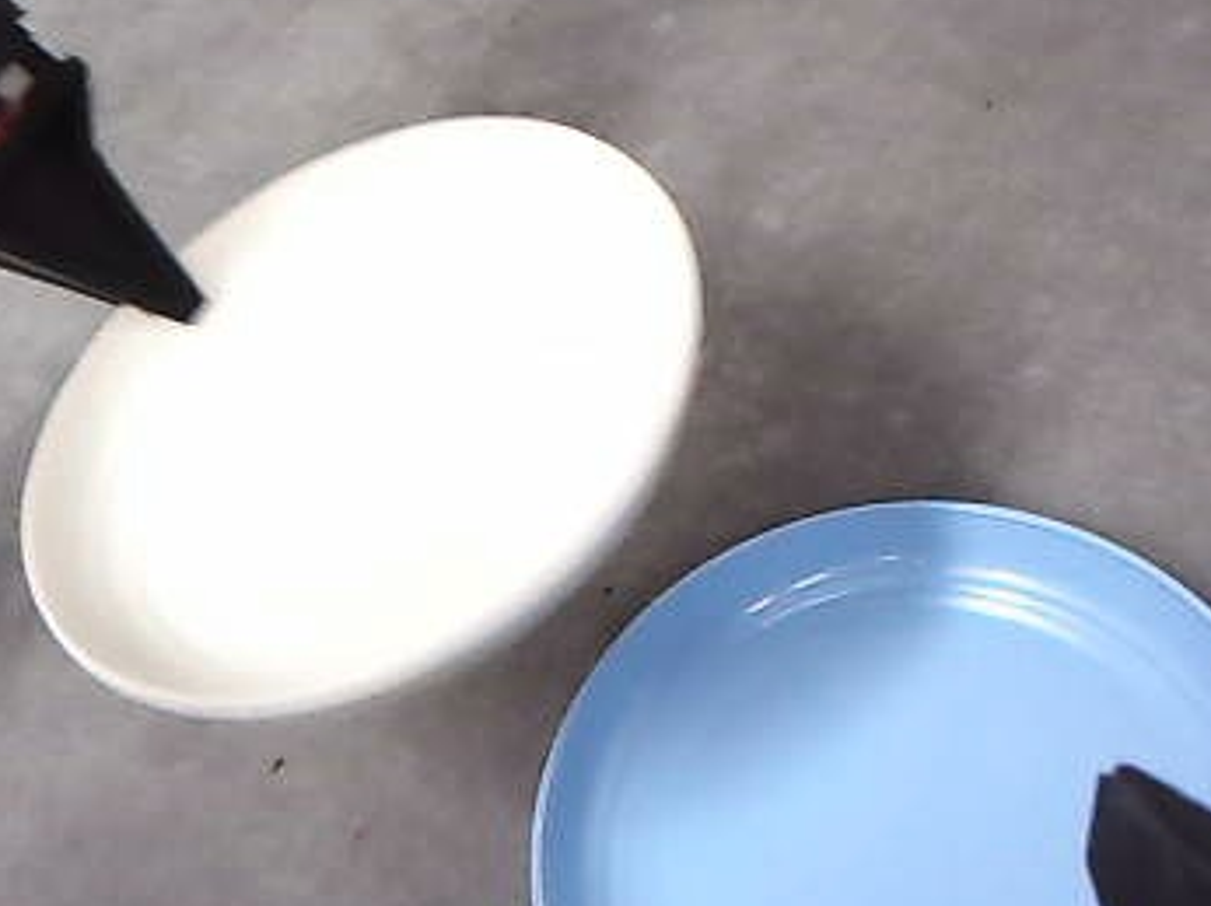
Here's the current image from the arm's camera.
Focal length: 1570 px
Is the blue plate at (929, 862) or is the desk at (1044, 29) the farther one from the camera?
the desk
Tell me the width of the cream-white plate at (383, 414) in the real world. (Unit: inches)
7.5 in
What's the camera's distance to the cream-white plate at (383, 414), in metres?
0.441 m
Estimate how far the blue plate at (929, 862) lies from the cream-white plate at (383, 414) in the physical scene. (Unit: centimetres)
19.0 cm
